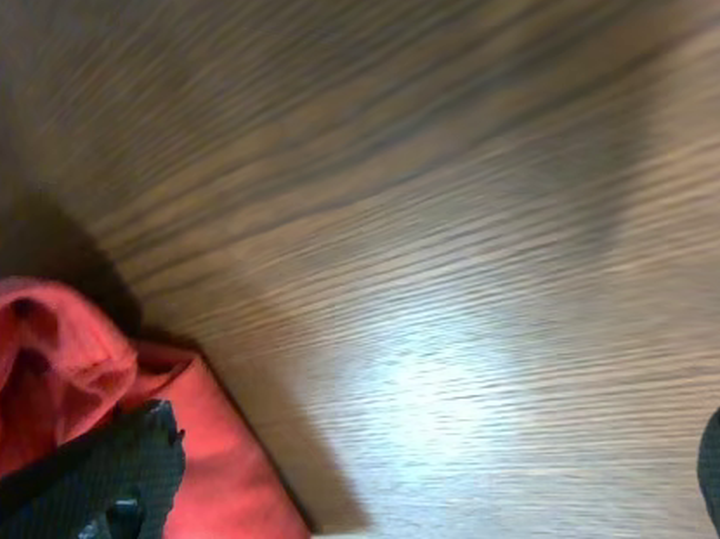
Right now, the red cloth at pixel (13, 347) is 183 mm from the gripper tips.
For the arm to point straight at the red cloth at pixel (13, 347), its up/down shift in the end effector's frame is 50 mm down.
